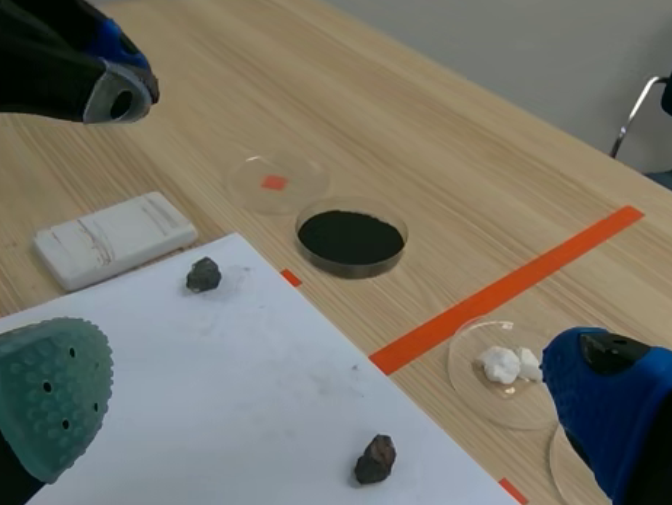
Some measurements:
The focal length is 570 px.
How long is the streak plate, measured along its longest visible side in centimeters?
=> Roughly 10.4 cm.
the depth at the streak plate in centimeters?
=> Roughly 42.0 cm.
